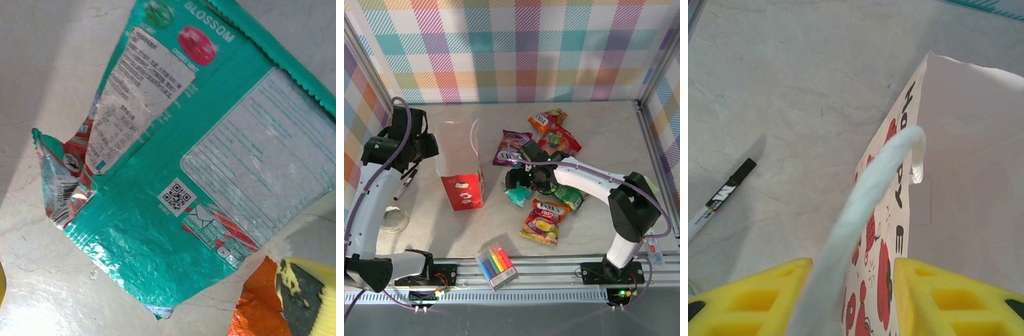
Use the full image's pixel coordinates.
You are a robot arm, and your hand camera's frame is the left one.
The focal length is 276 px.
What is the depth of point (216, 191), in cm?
11.1
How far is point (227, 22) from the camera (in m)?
0.110
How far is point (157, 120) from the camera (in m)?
0.113
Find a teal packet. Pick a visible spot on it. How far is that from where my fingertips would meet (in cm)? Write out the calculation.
Where the fingertips would meet: at (139, 272), depth: about 9.3 cm
Teal packet: at (208, 174), depth: about 11.1 cm
Ahead = object depth - fingertip depth = 11.1 - 9.3 = 1.8 cm
Right of the fingertips: about 2.8 cm
Down from the fingertips: about -3.3 cm
Straight-line distance = sqrt(ahead^2 + right^2 + down^2) = sqrt(1.8^2 + 2.8^2 + (-3.3)^2) = 4.7 cm
